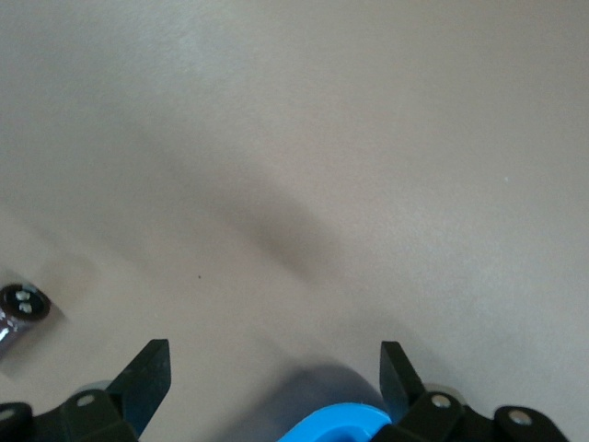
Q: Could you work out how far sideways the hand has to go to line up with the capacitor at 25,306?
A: left: 6.1 inches
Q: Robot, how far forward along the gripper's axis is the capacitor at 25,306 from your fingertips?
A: 2.0 inches
